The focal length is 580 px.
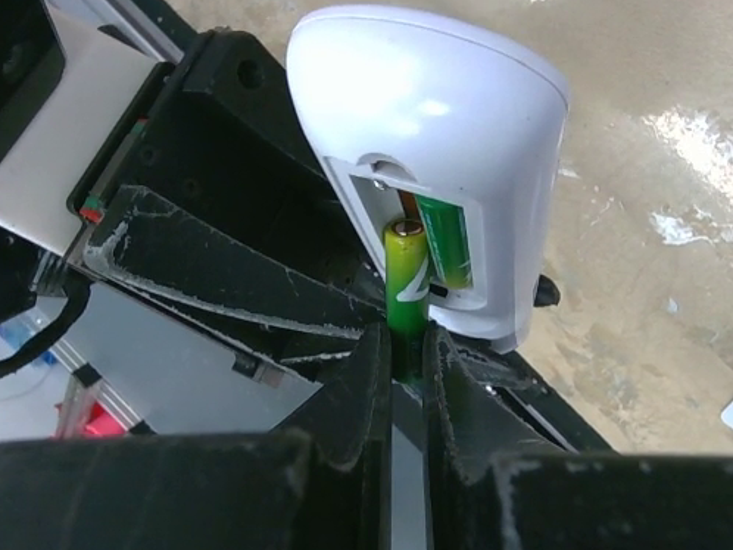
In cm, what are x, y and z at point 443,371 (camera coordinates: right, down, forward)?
(1.4, 1.8, 10.6)

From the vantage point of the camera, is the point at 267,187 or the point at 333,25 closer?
the point at 333,25

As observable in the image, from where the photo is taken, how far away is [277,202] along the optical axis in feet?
0.606

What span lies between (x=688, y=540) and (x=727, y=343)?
1.102 feet

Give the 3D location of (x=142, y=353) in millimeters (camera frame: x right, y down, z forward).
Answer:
(-264, 93, 708)

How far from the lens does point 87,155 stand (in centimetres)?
15.3

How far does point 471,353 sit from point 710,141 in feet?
0.628

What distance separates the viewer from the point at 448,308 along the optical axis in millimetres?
146

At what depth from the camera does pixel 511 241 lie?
0.342ft

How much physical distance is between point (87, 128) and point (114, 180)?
0.053 feet

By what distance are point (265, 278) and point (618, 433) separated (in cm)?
31.8

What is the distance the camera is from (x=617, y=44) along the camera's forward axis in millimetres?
270

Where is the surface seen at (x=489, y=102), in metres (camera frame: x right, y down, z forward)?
(0.017, -0.024, 0.078)

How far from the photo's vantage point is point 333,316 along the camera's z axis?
16.0 centimetres

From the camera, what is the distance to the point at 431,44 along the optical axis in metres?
0.079

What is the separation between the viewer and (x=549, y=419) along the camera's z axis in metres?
0.410

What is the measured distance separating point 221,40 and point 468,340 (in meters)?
0.106

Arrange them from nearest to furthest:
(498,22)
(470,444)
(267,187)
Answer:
(470,444) → (267,187) → (498,22)

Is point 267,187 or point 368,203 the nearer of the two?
point 368,203

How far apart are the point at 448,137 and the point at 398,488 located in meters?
0.514

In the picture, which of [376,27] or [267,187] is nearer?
[376,27]

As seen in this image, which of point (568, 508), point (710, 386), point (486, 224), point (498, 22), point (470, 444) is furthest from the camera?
point (710, 386)

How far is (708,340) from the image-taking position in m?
0.313
